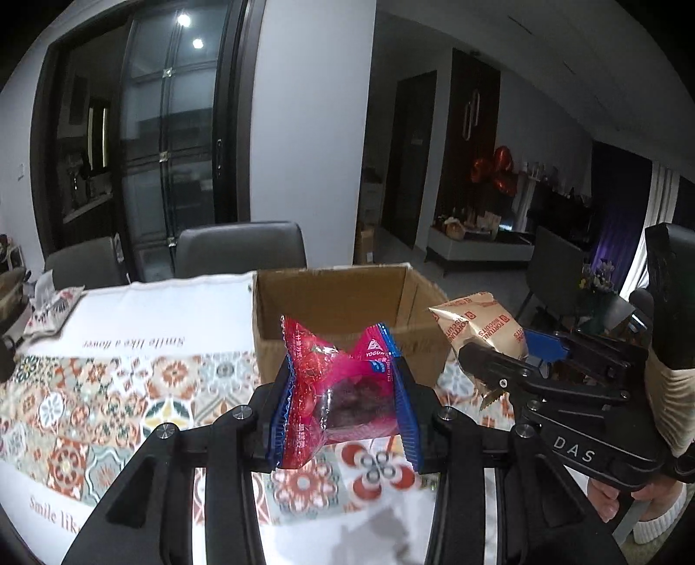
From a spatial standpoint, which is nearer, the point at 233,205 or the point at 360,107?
the point at 360,107

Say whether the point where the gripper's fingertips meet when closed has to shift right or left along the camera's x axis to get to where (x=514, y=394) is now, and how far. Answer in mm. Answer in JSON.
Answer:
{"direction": "right", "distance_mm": 85}

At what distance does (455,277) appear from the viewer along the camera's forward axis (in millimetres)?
2446

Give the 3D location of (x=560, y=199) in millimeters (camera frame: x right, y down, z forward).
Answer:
(2960, -1317, 2574)

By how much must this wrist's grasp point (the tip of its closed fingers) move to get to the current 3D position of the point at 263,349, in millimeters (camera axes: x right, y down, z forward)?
(-74, 14, 103)

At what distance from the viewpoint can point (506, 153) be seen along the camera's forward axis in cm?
213.9

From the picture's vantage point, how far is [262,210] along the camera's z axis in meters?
1.31

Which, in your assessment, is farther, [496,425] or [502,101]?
[502,101]

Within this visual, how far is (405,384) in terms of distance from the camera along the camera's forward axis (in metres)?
0.09

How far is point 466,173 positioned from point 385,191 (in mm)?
1378

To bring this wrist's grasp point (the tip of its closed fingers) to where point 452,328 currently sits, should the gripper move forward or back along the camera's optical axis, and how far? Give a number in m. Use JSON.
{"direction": "forward", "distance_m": 0.026}

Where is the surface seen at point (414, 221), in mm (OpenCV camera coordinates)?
(796, -835, 2875)

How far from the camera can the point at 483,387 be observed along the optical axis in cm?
14.0

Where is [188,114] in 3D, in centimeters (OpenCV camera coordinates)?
(-82.1, -95.6, 98.4)

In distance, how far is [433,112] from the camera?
7.101 feet

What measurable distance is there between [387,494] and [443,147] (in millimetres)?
2661

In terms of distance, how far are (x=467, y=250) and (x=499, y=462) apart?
8.353ft

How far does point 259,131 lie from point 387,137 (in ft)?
8.63

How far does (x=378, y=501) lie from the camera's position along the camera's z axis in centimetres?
23.4

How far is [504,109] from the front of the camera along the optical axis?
6.408 ft

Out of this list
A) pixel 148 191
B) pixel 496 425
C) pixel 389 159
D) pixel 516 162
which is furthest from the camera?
pixel 389 159

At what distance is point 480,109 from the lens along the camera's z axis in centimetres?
188.9

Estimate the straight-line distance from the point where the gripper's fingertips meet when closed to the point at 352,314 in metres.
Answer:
0.29

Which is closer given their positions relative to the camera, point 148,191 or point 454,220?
point 148,191

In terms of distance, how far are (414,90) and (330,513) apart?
3.51 m

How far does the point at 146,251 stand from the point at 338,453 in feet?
5.38

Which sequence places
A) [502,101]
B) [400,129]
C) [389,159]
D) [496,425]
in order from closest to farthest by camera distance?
[496,425]
[502,101]
[400,129]
[389,159]
